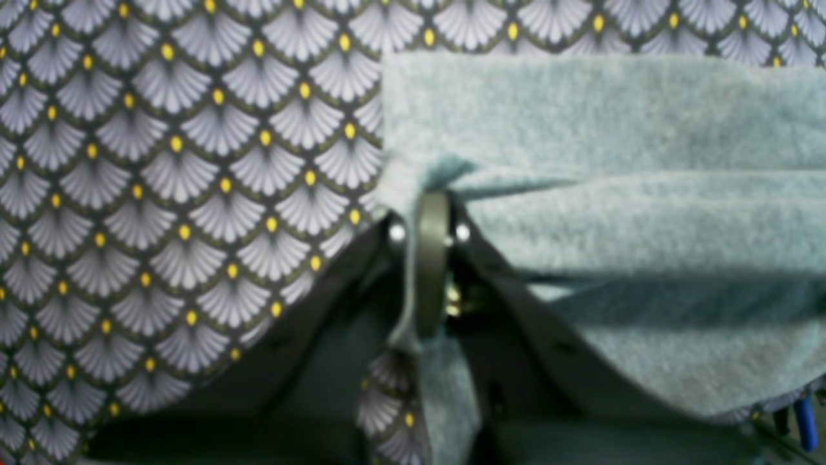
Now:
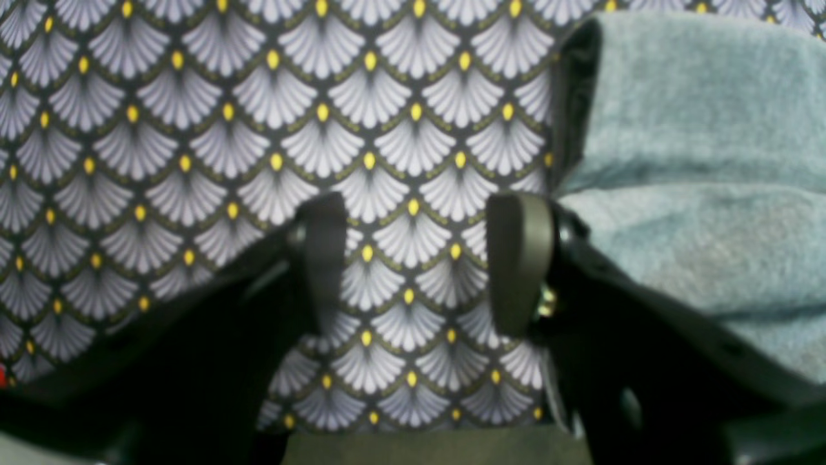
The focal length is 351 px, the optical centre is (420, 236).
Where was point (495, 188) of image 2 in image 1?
[346, 201]
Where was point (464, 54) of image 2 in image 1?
[304, 84]
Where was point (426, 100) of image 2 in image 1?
[273, 127]
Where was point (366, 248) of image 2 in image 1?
[231, 266]
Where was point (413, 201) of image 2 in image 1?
[271, 219]
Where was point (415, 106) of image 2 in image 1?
[264, 133]
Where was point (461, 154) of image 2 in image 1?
[310, 172]
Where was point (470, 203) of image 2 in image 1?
[324, 217]
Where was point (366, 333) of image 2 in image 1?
hidden
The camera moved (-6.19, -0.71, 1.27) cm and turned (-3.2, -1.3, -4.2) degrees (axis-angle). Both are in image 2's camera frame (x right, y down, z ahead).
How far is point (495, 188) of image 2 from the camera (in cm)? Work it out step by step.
Match in image 1: (346, 201)
Lens distortion: small
With the camera's turn undone = (346, 201) rotated by (3.2, 1.3, 4.2) degrees = (357, 176)
Parallax in x = 357 - 495 = -138 px
Pixels from centre = 357 - 420 = -63 px
Depth = (focal length * move right - pixels from centre * move ahead) / parallax = (351 * (-6.19) - (-63) * 1.27) / (-138) = (-2172.69 - (-80.01)) / (-138) = -2092.68 / (-138) = 15.2 cm
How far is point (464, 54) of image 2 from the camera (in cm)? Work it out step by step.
Match in image 1: (304, 84)
Lens distortion: small
With the camera's turn undone = (304, 84) rotated by (3.2, 1.3, 4.2) degrees = (322, 53)
Parallax in x = 322 - 464 = -142 px
Pixels from centre = 322 - 420 = -98 px
Depth = (focal length * move right - pixels from centre * move ahead) / parallax = (351 * (-6.19) - (-98) * 1.27) / (-142) = (-2172.69 - (-124.46)) / (-142) = -2048.23 / (-142) = 14.4 cm
